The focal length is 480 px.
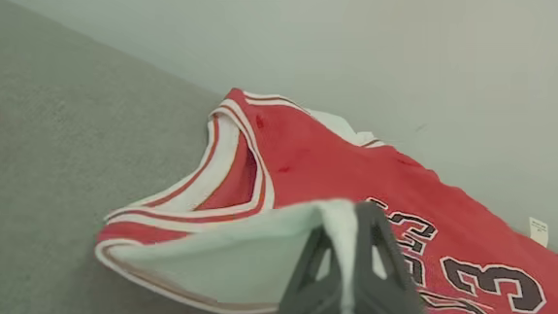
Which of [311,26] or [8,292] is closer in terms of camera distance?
[8,292]

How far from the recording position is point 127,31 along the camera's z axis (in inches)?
21.25

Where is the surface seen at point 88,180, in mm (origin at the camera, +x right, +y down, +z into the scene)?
(-110, 14, 292)

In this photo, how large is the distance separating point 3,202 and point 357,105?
408 mm

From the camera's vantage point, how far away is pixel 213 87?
56.8 cm

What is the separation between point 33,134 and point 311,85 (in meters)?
0.327

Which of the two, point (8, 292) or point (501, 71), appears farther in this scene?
point (501, 71)

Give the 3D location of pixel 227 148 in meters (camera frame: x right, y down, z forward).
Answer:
(-0.037, -0.006, 0.366)

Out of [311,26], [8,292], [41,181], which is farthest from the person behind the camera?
[311,26]

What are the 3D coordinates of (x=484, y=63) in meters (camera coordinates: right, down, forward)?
(0.245, -0.112, 0.548)

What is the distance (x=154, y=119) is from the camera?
384mm

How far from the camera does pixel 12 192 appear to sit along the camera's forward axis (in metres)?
0.261

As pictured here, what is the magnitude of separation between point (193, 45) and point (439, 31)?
27.3 cm

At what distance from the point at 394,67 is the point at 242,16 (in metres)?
0.180

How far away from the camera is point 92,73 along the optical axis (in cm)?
40.6

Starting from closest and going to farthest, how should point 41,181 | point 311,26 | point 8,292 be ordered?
1. point 8,292
2. point 41,181
3. point 311,26

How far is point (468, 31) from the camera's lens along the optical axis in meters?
0.531

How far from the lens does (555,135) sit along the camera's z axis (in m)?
0.590

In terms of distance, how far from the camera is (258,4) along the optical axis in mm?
524

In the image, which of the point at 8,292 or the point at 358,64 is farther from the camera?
the point at 358,64

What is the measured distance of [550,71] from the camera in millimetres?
550

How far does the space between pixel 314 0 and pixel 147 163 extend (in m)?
0.285

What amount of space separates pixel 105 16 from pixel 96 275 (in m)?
0.369
